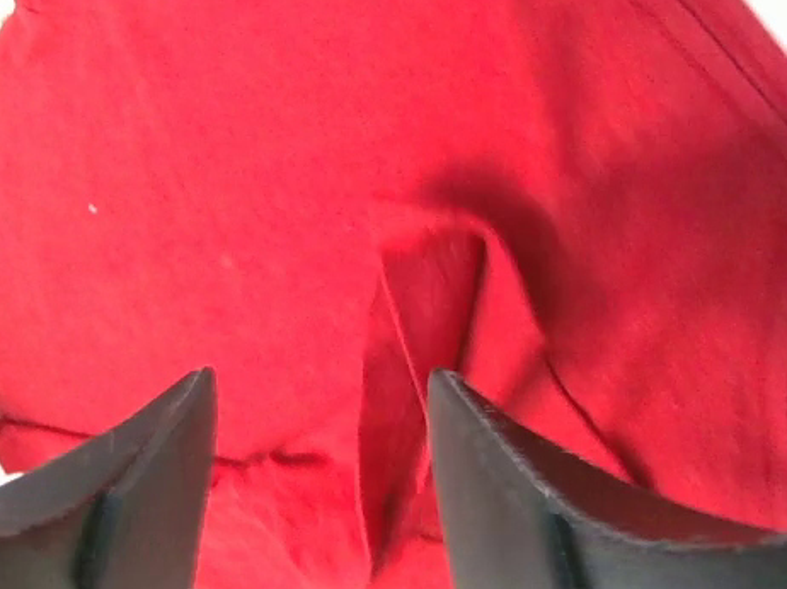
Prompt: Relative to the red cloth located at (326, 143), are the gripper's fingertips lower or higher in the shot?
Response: lower

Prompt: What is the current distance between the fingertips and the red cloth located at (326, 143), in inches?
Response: 4.2 inches

